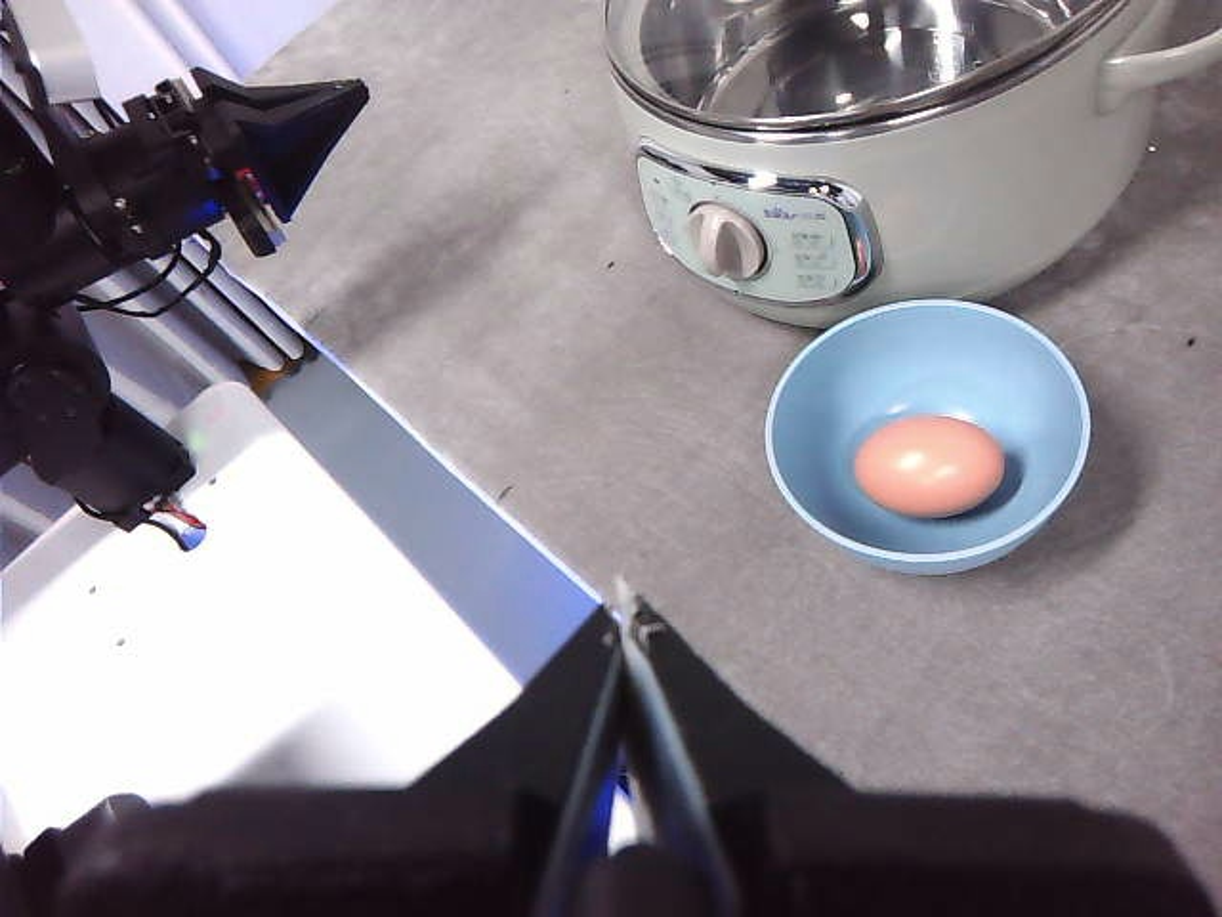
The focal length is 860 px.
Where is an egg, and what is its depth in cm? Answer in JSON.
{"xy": [927, 467], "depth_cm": 34.8}
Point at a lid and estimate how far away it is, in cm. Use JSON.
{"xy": [757, 65], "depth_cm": 47.0}
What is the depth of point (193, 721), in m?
0.451
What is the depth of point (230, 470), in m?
0.535
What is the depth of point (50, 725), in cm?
48.0
